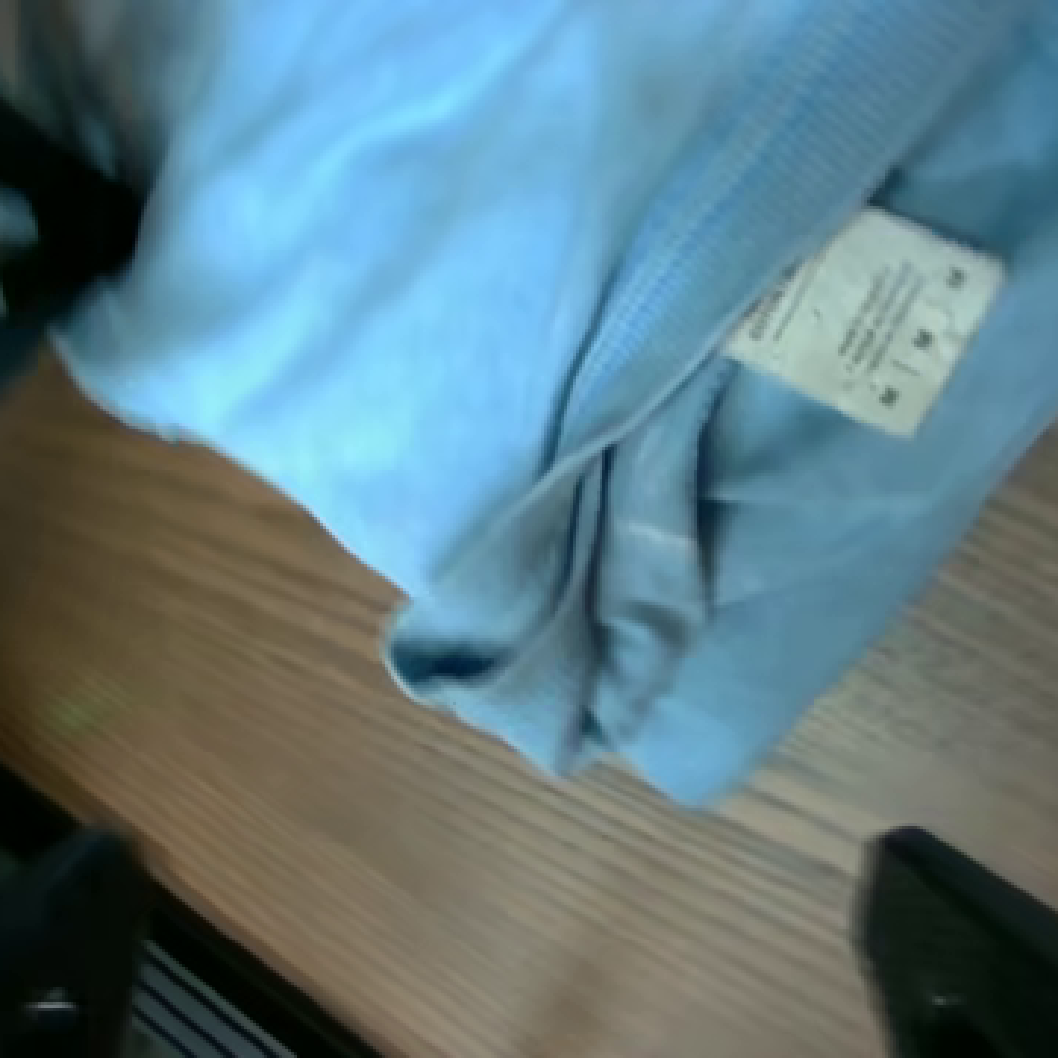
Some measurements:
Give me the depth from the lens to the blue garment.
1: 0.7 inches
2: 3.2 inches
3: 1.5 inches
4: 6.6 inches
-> 4: 6.6 inches
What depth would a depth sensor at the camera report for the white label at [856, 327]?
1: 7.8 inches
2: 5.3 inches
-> 2: 5.3 inches
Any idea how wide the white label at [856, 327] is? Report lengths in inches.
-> 1.0 inches
